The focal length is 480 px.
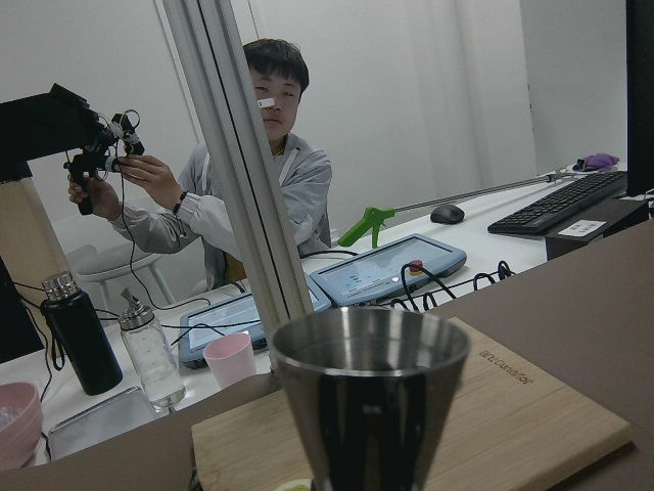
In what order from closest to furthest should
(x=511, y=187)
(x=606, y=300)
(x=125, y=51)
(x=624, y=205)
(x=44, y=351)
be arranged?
(x=606, y=300), (x=624, y=205), (x=44, y=351), (x=511, y=187), (x=125, y=51)

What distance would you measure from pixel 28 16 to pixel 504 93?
2115mm

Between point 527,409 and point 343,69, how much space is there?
2.368 m

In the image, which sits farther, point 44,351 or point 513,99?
point 513,99

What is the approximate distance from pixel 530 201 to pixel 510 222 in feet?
0.812

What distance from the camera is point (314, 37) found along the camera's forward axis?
7.939ft

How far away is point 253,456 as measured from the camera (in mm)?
433

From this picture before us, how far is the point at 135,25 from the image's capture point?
83.88 inches

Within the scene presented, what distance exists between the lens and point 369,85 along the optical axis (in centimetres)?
258.3

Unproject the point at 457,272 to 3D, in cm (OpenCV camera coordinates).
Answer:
(26.9, 5.1, 98.8)

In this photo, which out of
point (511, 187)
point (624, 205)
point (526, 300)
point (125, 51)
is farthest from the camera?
point (125, 51)

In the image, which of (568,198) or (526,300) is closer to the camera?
(526,300)

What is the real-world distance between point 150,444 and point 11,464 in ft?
0.958

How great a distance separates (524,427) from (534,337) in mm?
168

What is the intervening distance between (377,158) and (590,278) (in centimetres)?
213.4

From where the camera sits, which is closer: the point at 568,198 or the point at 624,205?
the point at 624,205

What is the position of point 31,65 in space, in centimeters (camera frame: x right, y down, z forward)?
(-126.8, -77.9, 202.1)

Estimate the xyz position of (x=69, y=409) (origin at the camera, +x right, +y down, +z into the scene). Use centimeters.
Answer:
(-45.2, 28.3, 83.1)

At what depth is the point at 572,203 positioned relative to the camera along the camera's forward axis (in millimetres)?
1135

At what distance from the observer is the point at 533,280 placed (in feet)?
2.169

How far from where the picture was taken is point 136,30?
7.007 ft

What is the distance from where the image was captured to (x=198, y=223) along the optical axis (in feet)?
3.661

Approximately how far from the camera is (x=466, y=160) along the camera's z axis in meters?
2.582
